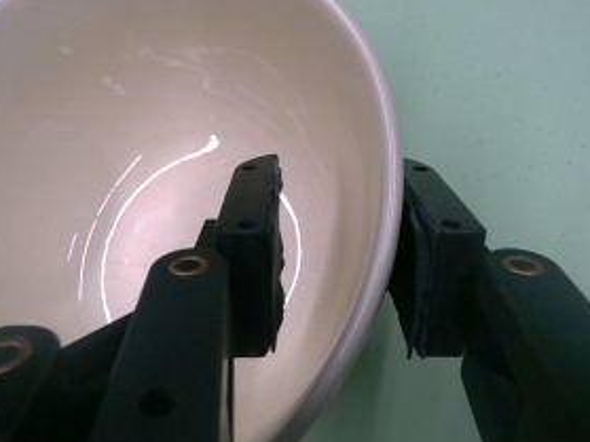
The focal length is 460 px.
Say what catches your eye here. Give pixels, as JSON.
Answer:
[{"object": "cream round ceramic bowl", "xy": [66, 174]}]

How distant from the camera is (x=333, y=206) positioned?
13.0 centimetres

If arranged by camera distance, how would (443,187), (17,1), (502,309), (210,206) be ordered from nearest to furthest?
(502,309)
(443,187)
(17,1)
(210,206)

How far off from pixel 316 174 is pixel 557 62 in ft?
0.277

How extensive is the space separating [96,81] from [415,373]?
128 mm

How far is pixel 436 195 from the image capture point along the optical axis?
3.45 inches

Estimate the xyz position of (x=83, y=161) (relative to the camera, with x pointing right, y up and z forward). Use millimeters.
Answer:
(-69, 19, 151)

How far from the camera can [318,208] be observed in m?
0.136

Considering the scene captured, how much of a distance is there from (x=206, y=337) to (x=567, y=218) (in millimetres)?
109

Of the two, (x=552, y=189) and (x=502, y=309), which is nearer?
(x=502, y=309)

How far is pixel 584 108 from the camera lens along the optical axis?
13.3 centimetres

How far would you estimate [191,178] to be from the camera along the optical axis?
153 millimetres

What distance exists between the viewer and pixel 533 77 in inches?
5.52

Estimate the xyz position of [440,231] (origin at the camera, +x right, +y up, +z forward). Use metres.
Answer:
(0.024, -0.002, 0.076)

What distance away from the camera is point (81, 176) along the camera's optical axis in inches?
5.95

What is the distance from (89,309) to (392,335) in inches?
3.71

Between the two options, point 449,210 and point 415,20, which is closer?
point 449,210

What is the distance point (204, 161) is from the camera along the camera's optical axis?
0.153 m
